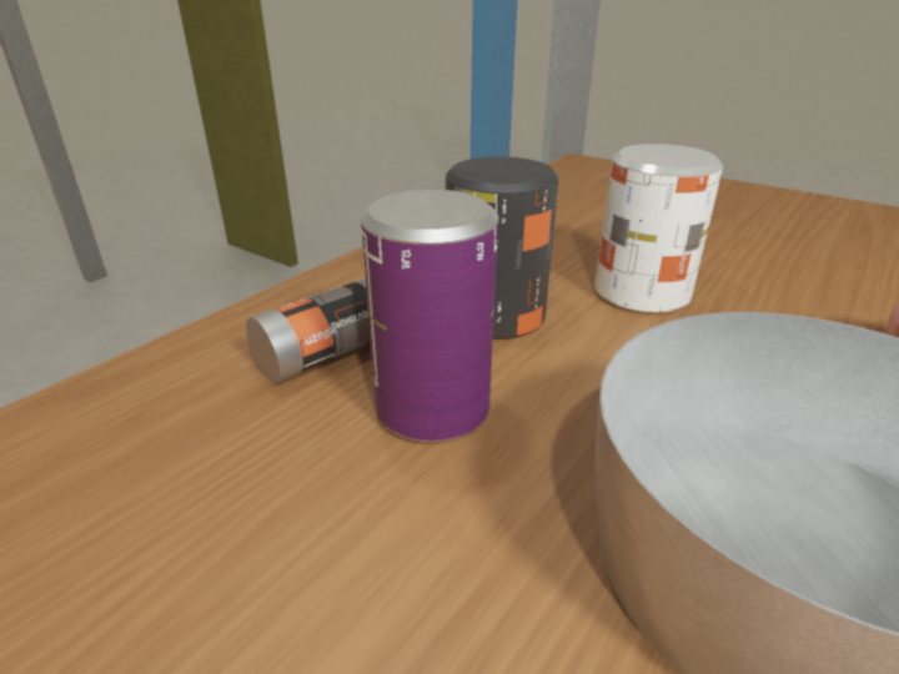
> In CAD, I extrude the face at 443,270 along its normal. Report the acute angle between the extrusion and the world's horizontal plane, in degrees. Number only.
0
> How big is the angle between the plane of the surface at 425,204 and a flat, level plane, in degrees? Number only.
0
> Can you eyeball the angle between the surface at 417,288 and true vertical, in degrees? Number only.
0
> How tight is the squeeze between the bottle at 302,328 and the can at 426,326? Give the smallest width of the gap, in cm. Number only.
3.7
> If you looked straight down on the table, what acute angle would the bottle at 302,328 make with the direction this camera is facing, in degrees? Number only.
49
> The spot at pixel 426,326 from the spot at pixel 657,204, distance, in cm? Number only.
21.1
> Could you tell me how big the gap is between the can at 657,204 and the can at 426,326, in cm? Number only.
15.0
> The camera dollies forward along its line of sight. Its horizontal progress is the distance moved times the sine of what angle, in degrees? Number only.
59
